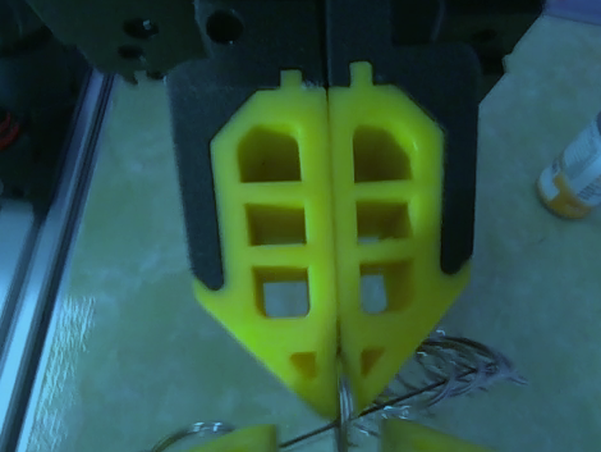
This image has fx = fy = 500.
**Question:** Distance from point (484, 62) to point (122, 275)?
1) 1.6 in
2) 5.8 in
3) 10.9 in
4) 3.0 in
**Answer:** 3)

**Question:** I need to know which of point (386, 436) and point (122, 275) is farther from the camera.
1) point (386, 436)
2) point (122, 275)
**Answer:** 2)

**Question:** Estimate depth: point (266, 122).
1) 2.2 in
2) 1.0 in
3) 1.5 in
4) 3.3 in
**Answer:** 4)

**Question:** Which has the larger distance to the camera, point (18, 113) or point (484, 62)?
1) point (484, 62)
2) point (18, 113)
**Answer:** 2)

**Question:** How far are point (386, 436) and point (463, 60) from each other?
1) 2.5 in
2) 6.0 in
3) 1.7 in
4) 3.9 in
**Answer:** 1)

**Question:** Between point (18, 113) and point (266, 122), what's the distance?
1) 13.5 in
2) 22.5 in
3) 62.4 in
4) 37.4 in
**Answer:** 1)

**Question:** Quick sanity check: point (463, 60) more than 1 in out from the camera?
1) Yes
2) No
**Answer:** 1)

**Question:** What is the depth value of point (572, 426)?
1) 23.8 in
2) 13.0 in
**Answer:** 2)

